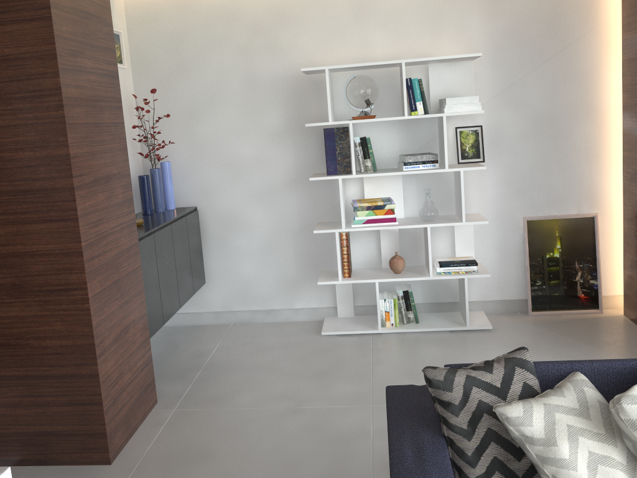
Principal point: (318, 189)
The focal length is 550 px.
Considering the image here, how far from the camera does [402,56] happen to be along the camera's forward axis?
149 inches

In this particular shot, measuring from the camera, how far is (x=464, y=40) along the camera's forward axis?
12.3 ft

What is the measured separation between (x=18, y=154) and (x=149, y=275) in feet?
3.49

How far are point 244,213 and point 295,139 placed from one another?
2.18ft

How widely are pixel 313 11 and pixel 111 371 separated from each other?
260 centimetres

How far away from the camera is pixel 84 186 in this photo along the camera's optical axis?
242 centimetres

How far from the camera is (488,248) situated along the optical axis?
3917mm

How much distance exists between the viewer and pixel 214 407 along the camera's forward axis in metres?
2.94

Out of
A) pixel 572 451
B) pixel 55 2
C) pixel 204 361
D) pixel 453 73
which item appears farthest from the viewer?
pixel 453 73

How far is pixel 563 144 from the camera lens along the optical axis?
378 cm

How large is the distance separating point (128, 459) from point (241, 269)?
173 centimetres

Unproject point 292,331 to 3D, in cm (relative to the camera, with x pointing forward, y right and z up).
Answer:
(393, -19, -101)

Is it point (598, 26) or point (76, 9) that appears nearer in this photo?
point (76, 9)

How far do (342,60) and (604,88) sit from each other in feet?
5.84

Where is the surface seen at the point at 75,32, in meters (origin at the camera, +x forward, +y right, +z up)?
(2.42, -1.07, 0.70)

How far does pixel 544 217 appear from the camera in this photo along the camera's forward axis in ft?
12.6

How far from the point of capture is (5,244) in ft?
7.87

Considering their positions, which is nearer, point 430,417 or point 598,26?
point 430,417

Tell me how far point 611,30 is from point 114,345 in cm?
358

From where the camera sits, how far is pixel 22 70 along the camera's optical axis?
2288 mm

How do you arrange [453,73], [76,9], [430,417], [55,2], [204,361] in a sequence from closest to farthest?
[430,417] → [55,2] → [76,9] → [204,361] → [453,73]

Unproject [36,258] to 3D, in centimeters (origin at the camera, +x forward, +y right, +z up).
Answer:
(239, -123, -30)

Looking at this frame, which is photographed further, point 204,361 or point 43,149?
point 204,361
